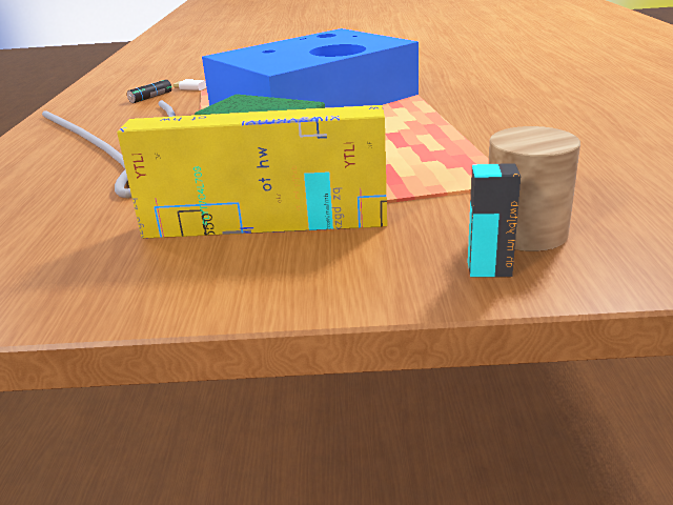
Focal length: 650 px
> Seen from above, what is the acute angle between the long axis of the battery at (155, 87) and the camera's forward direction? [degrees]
40
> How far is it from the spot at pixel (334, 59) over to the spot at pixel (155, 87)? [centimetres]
23.3
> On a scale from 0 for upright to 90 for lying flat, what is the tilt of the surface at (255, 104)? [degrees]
90
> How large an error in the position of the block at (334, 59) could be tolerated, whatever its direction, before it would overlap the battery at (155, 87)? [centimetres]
9.5
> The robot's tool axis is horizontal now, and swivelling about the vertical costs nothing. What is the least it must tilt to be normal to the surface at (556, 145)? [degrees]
90
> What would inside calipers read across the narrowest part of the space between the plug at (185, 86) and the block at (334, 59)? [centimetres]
8.0
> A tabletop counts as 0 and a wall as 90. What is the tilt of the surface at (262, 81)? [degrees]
90
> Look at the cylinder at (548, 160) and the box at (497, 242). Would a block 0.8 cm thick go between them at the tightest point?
yes
